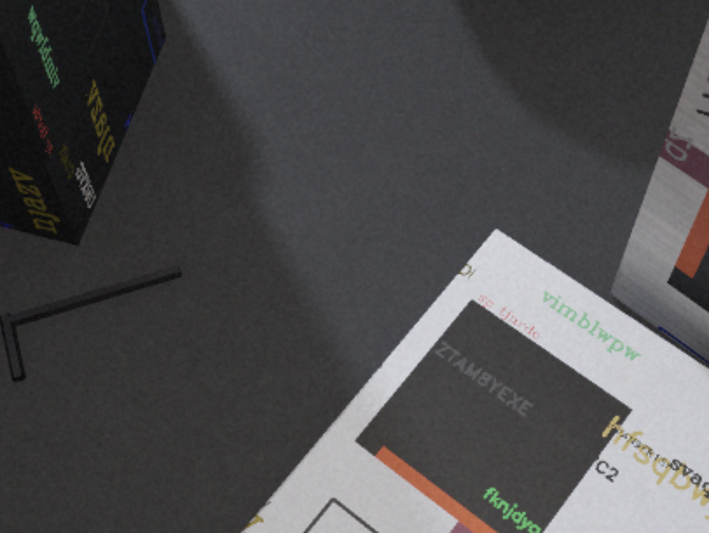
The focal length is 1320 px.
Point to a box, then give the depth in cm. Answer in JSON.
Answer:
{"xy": [566, 507], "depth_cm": 35.7}

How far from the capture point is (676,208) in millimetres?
347

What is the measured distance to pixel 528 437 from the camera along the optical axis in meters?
0.37

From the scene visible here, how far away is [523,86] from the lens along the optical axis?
0.44 metres

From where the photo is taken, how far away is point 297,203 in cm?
42.2

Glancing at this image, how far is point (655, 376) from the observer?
0.37 m

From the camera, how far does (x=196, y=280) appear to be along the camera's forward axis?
410 millimetres

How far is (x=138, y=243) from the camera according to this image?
416 millimetres

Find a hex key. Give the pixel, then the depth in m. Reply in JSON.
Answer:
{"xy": [68, 304], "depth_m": 0.403}
